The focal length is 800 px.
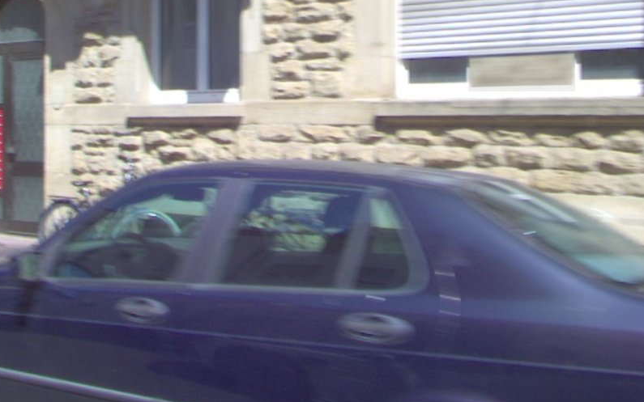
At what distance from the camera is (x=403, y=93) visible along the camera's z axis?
7.31 meters

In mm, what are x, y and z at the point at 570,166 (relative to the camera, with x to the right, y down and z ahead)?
(1945, -273, 6390)

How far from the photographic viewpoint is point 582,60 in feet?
21.8

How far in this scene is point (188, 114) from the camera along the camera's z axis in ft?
26.2

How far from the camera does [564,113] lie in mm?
6326

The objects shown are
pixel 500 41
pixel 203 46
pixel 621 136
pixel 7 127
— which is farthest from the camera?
pixel 7 127

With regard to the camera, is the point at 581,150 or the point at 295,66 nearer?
the point at 581,150

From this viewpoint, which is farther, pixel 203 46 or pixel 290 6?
pixel 203 46

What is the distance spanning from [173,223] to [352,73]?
13.9 ft

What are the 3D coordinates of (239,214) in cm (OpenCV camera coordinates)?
(-33, 5, 313)

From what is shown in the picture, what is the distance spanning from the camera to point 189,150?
8085 millimetres

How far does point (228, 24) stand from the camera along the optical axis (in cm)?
851

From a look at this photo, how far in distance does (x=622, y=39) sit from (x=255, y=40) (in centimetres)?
333

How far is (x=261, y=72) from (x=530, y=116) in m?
2.66

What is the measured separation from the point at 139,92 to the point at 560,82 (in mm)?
4325

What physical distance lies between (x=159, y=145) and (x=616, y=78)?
14.7 feet

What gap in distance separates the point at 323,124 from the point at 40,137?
4143 mm

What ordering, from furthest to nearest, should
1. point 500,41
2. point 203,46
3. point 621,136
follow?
point 203,46, point 500,41, point 621,136

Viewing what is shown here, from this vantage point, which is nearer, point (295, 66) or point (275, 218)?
point (275, 218)

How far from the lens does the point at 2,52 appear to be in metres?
9.84

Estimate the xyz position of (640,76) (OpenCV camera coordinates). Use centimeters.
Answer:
(254, -97, 647)

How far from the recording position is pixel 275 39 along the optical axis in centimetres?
759

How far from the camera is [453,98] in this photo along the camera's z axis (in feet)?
23.3
